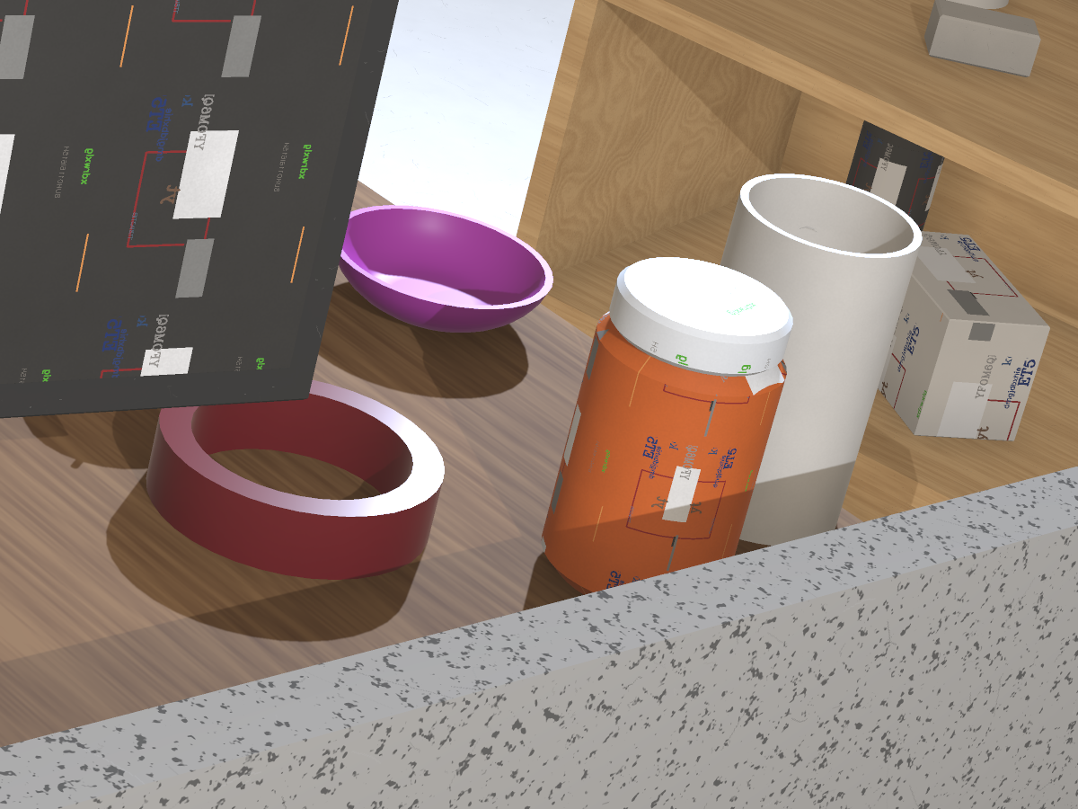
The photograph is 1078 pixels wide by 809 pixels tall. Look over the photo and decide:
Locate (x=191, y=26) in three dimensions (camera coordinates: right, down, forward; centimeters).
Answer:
(-9.4, -10.3, 104.5)

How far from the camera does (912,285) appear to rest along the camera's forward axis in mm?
2270

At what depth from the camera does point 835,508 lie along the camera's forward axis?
53.79 inches

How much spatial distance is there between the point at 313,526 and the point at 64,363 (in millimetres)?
189

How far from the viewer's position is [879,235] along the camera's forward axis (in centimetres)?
136.0

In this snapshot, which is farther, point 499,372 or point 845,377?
point 499,372

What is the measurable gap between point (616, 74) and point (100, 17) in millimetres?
1288

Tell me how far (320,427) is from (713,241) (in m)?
1.139

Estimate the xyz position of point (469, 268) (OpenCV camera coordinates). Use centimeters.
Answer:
(-2.7, -5.3, 149.0)

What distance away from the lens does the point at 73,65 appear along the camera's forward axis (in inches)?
40.59

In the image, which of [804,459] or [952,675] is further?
[804,459]

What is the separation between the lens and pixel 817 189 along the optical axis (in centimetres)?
136.3

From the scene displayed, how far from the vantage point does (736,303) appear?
126.7 cm

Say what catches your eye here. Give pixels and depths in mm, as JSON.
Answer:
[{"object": "jar", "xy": [667, 424], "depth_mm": 1252}, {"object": "bowl", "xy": [441, 268], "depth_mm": 1490}]

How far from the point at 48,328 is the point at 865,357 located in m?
0.361

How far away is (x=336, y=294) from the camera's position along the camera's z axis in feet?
4.786

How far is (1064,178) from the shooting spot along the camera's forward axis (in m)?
2.110
